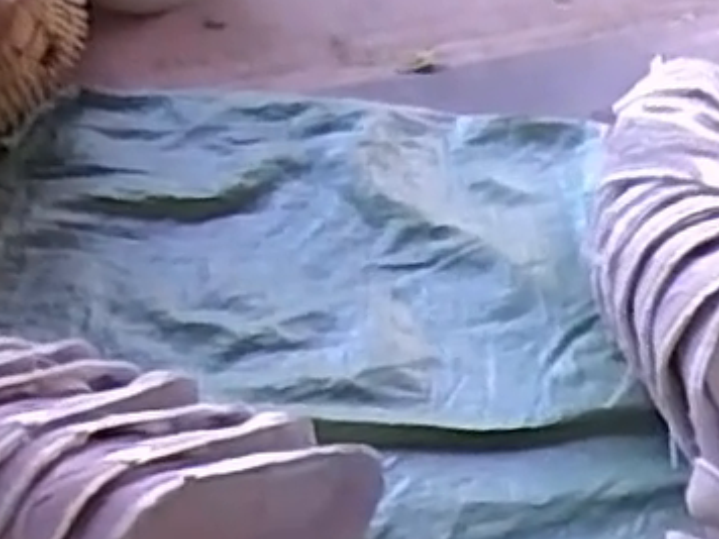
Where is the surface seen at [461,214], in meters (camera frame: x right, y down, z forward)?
(0.090, -0.049, 1.113)

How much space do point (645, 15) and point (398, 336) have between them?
0.550 metres

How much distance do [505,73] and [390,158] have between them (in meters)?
0.185

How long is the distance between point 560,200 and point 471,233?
0.355ft

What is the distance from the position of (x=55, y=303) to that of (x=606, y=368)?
17.84 inches

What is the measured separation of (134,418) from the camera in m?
0.842

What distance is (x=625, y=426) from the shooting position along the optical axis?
3.187 feet

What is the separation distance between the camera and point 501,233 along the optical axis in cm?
110.2

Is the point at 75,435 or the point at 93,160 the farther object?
the point at 93,160

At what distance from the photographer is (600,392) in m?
0.990

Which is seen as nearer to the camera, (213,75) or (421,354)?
(421,354)

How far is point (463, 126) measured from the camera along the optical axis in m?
1.210

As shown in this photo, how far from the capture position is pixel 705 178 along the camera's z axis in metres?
0.963

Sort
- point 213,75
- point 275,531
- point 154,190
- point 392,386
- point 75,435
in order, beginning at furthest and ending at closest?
point 213,75 → point 154,190 → point 392,386 → point 275,531 → point 75,435

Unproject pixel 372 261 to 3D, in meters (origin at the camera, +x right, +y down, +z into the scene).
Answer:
(0.011, -0.007, 1.092)

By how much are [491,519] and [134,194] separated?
432 mm

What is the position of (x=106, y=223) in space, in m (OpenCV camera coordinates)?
(-0.221, -0.041, 1.085)

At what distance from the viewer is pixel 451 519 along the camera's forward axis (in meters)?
0.926

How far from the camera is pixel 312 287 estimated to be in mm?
1079

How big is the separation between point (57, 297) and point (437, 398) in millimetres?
325

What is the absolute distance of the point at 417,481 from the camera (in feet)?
3.093

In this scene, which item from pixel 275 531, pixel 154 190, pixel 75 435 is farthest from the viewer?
pixel 154 190

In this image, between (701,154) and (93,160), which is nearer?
(701,154)
